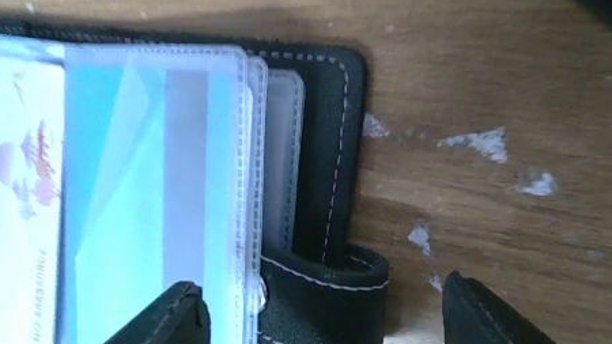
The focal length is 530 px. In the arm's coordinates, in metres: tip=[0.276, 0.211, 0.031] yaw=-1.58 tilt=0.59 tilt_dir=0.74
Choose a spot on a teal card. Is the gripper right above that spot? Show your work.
Teal card: pixel (132, 193)
Spot straight below the gripper: (337, 301)
Offset right in the picture: about -0.051 m
Offset up in the picture: about 0.018 m
Picture right, in the arm's axes = (cos(yaw), sin(yaw)) = (cos(-1.58), sin(-1.58)) = (-0.009, -1.000)
Picture up, in the arm's axes = (-sin(yaw), cos(yaw)) = (1.000, -0.009)
Move = offset right * picture right + offset up * picture up = -0.051 * (-0.009, -1.000) + 0.018 * (1.000, -0.009) = (0.018, 0.051) m
New position = tip + move = (0.276, 0.211) + (0.018, 0.051) = (0.294, 0.262) m
Length of the move = sqrt(0.018^2 + 0.051^2) = 0.054 m
Lined up (within 0.02 m)? 0.054 >= 0.02, so no
